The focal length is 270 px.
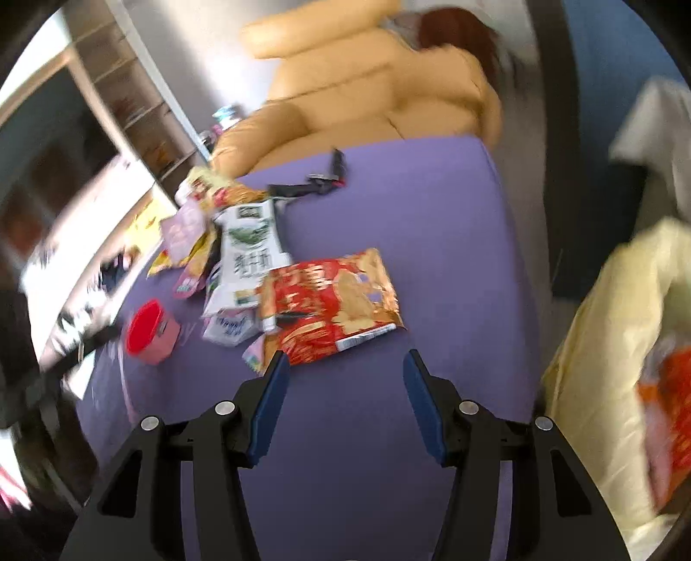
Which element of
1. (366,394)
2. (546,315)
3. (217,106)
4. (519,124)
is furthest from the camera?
(217,106)

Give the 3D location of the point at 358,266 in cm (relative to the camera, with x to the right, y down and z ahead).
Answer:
(0.8, -1.5, 17.0)

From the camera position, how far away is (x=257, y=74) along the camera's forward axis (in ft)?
6.103

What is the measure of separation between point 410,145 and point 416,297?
0.804ft

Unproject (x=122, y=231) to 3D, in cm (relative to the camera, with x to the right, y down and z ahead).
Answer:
(-148.8, -39.3, 128.4)

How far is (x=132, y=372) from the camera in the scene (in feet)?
0.758

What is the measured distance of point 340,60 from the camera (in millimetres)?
700

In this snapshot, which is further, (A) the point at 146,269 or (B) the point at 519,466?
(A) the point at 146,269

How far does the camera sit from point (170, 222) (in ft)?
1.028

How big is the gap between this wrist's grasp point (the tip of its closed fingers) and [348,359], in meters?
0.035

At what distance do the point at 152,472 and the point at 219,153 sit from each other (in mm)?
694

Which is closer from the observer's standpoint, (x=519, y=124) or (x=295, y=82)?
(x=295, y=82)

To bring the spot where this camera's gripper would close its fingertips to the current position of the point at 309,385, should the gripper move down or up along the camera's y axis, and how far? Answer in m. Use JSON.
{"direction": "down", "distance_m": 0.024}

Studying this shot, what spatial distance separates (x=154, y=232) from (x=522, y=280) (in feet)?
6.396

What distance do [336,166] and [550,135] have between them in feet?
2.496

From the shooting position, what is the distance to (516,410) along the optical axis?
4.29 inches

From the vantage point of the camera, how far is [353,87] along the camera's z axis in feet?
2.373

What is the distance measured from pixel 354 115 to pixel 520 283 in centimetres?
82.1

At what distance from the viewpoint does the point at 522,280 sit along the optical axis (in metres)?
0.155

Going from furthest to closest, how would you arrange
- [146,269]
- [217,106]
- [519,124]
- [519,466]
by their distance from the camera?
[217,106] > [519,124] > [146,269] > [519,466]

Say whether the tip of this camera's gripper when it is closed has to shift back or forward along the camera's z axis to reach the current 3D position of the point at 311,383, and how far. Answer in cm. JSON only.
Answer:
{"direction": "forward", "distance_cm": 3.2}

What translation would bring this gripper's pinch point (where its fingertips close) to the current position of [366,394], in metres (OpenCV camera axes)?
(0.010, 0.024, 0.016)

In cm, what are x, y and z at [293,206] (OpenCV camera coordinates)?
(-6.2, -10.0, 30.4)

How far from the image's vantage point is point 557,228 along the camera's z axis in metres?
0.556

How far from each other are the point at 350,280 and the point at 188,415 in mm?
170

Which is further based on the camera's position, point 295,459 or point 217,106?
point 217,106

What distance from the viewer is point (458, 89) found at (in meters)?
0.394
